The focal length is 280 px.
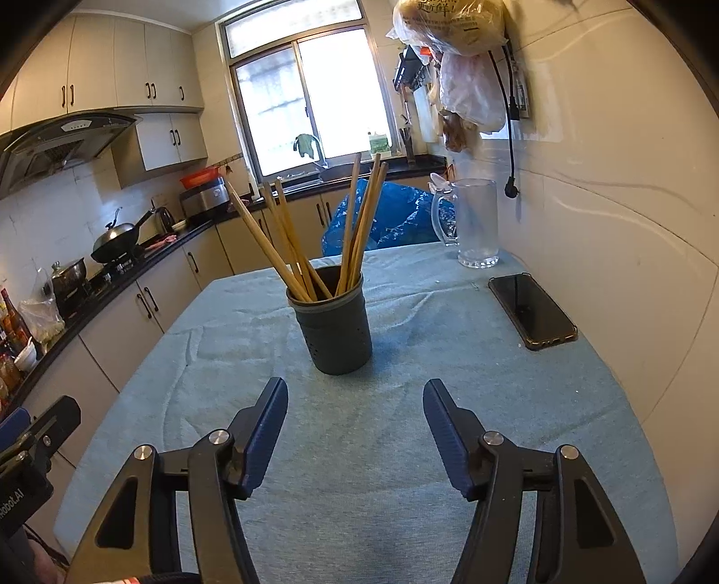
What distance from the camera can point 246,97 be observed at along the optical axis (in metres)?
1.60

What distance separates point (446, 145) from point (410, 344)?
3.122ft

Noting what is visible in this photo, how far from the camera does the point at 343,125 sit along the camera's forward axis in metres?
1.70

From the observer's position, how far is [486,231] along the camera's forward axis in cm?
42.4

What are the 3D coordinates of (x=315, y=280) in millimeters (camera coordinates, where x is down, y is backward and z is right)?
(-34, -308, -44)

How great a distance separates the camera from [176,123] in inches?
52.04

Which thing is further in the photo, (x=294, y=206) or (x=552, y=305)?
(x=294, y=206)

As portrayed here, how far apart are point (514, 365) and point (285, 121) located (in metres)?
2.24

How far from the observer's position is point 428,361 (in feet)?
0.98

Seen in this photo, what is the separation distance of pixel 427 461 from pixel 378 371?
4.81 inches

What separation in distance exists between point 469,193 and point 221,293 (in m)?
0.55

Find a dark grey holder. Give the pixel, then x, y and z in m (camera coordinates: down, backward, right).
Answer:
[335,332], at (0.022, -0.277, -0.019)

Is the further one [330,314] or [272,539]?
[330,314]

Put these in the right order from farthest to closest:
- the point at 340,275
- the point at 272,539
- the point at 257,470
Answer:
the point at 340,275
the point at 272,539
the point at 257,470

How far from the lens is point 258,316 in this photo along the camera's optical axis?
45.5 centimetres

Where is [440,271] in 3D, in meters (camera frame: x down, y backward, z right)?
(-0.069, -0.467, 0.150)

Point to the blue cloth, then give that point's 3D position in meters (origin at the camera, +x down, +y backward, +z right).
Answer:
(404, 449), at (0.120, -0.214, 0.043)

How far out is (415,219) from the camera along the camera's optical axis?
63.9cm

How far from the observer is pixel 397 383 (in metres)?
0.28
